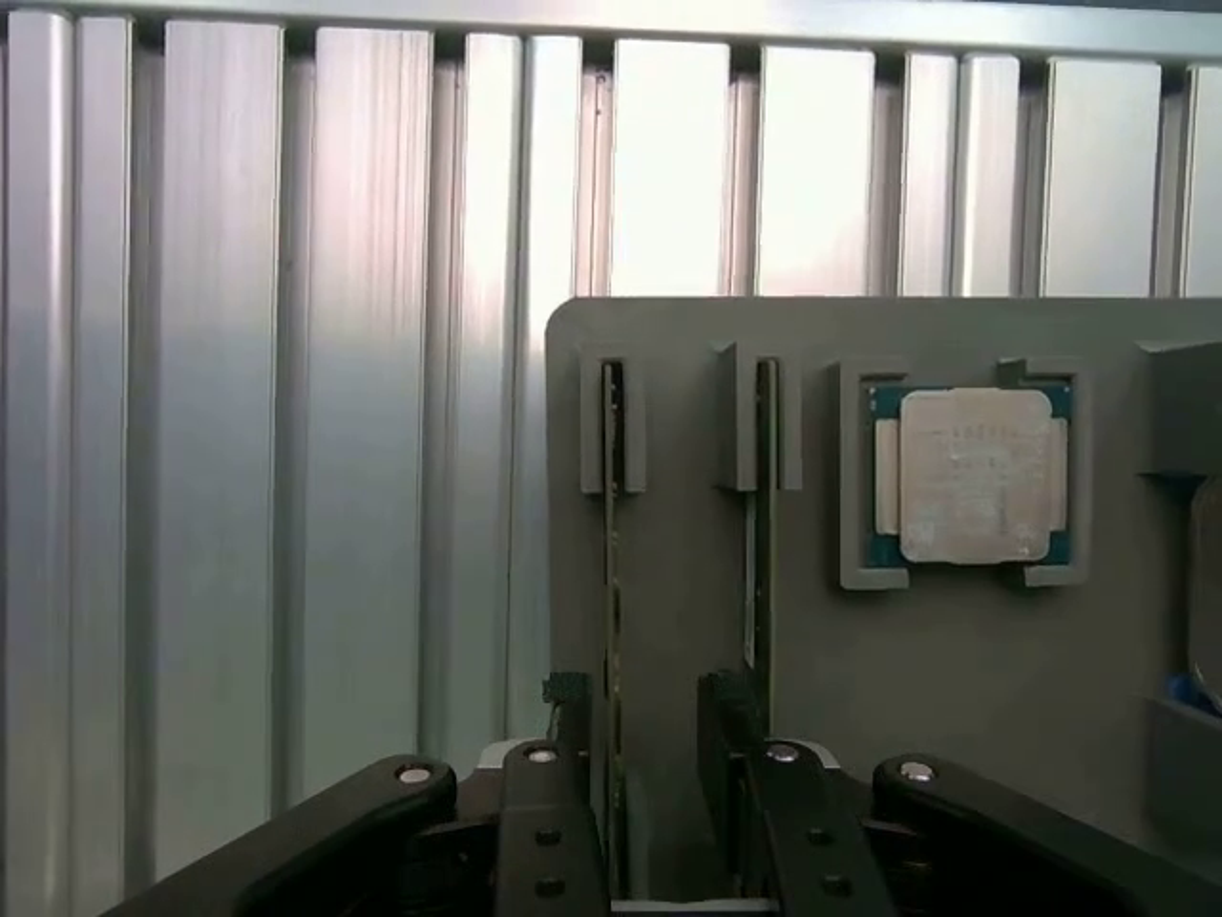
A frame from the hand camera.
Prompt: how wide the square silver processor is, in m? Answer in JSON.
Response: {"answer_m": 0.039}

